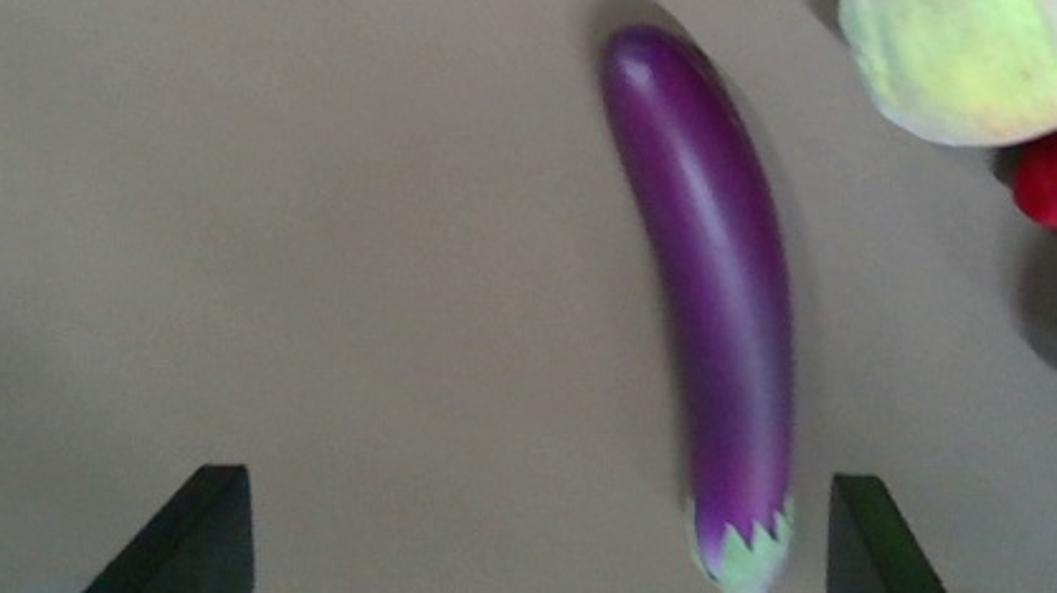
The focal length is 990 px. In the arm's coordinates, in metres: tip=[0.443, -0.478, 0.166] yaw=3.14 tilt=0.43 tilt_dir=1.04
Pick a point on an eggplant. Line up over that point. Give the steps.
Eggplant: pixel (718, 272)
Spot straight below the gripper: (673, 162)
Error right in the image ≈ 0.014 m
Error up in the image ≈ -0.036 m
Image right, in the arm's axes = (cos(yaw), sin(yaw)) = (cos(3.14), sin(3.14)) = (-1.000, 0.002)
Image up, in the arm's axes = (-sin(yaw), cos(yaw)) = (-0.002, -1.000)
Move = error right × image right + error up × image up = 0.014 × (-1.000, 0.002) + (-0.036) × (-0.002, -1.000) = (-0.014, 0.036) m
Goal = tip + move = (0.443, -0.478) + (-0.014, 0.036) = (0.429, -0.442) m
Distance to move = √((-0.014)² + 0.036²) = 0.039 m
Already lined up (within 0.02 m)? 0.039 ≥ 0.02, so no
